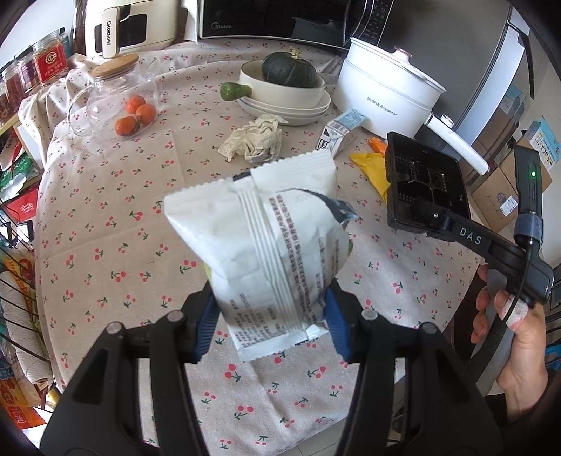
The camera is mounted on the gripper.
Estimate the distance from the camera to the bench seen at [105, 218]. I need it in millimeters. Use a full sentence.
The bench seen at [105, 218] sits 201 mm from the camera.
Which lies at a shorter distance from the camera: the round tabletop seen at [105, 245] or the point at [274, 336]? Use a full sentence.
Comparing the round tabletop seen at [105, 245] with the point at [274, 336], the nearer to the camera is the point at [274, 336].
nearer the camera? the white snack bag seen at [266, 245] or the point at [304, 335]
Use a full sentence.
Between the white snack bag seen at [266, 245] and the point at [304, 335], the one closer to the camera is the white snack bag seen at [266, 245].
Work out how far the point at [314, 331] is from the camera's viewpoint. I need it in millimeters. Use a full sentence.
Along the camera's viewing axis, the point at [314, 331] is 115 mm out.
